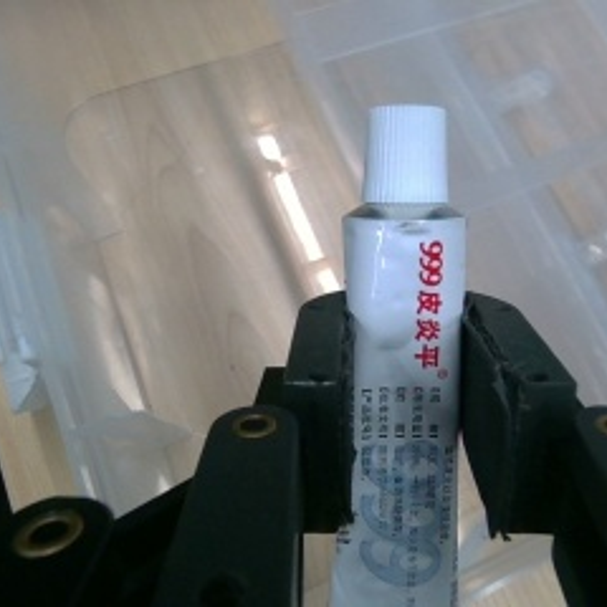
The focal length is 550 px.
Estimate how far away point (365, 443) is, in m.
0.094
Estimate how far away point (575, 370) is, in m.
0.303
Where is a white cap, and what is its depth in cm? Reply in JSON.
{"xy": [405, 140], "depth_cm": 9.3}
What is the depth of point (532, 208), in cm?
33.2
